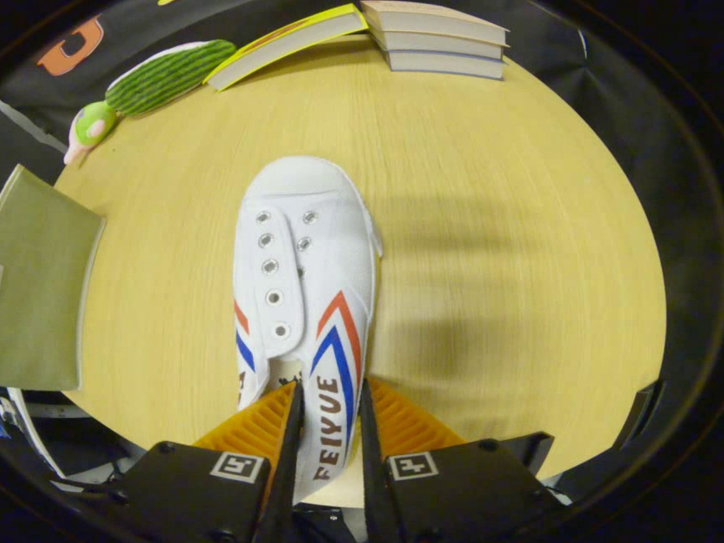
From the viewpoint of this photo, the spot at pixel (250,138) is 25.0 cm away.
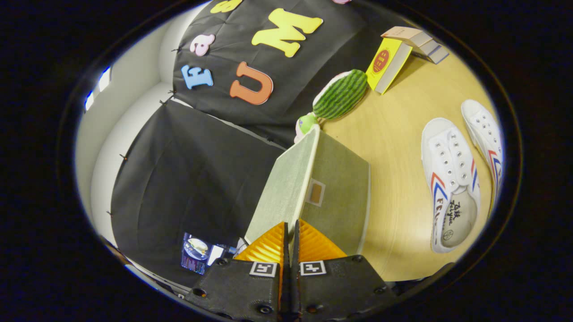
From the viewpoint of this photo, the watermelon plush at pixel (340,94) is 45.1 cm away.
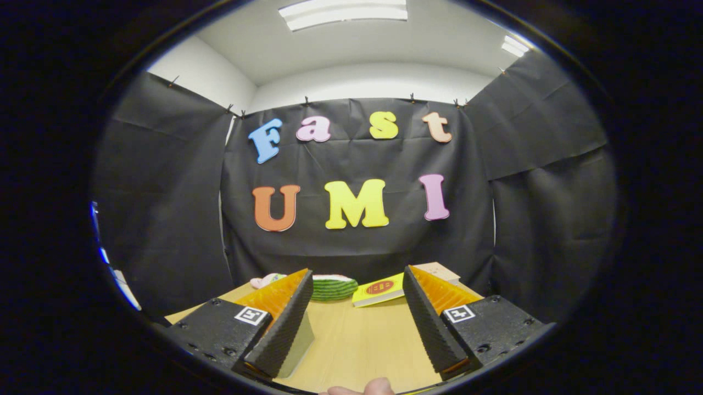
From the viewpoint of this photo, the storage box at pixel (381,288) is 68.6 cm away.
